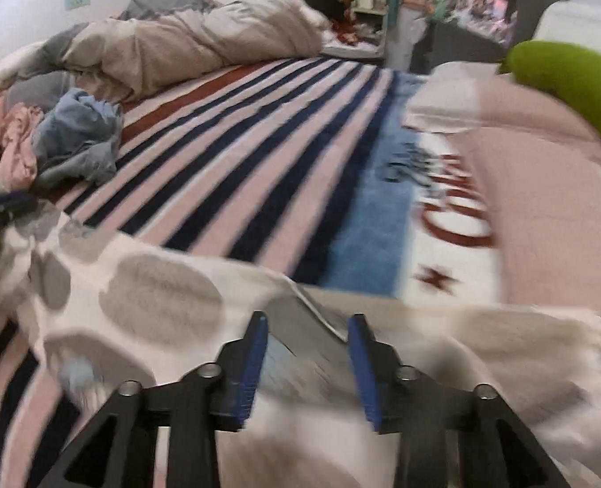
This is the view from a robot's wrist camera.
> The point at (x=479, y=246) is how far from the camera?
Close to 10.0 in.
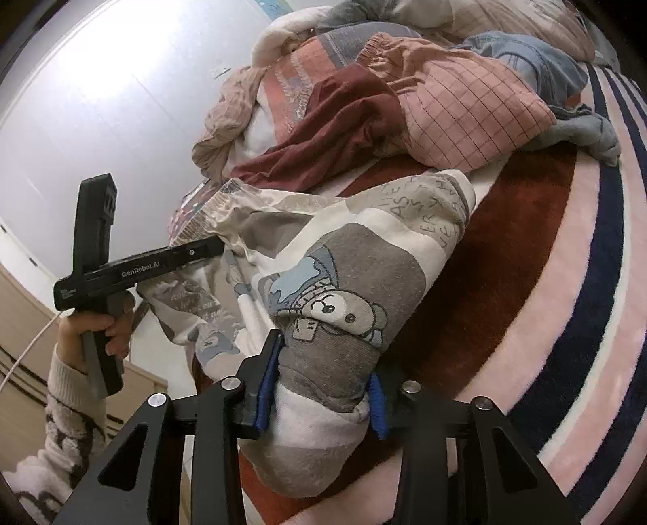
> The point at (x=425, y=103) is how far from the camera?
Close to 7.1 in.
